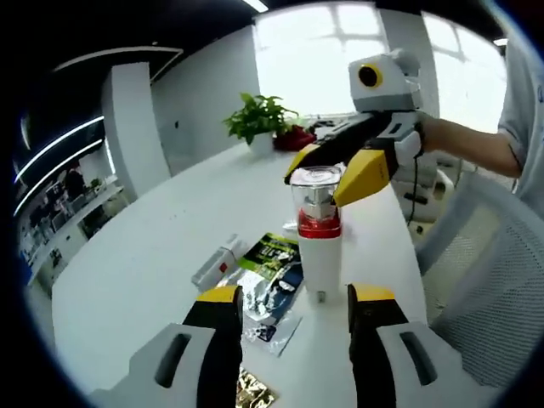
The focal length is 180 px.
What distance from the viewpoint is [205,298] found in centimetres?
8.2

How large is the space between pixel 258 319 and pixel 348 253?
0.551 ft

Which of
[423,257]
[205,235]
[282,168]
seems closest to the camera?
[423,257]

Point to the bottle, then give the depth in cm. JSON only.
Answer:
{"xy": [320, 233], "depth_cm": 13.8}

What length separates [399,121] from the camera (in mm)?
128

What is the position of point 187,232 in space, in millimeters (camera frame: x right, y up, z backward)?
(-250, -55, -387)

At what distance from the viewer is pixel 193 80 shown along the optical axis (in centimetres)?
194.4

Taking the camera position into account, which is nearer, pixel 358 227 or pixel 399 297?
pixel 399 297

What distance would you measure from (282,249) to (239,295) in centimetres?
20.6

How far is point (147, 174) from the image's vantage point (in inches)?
76.49

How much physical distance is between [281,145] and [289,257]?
84.3 centimetres

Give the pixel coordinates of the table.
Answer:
(127, 280)

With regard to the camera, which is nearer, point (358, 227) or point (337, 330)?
point (337, 330)

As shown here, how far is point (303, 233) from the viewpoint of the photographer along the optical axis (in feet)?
0.477

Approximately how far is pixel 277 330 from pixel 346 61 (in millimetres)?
2445

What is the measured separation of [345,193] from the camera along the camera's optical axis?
110mm

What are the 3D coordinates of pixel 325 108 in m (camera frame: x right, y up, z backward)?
(0.430, 1.245, -1.939)

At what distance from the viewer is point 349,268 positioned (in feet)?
0.816

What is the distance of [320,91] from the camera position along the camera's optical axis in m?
1.830
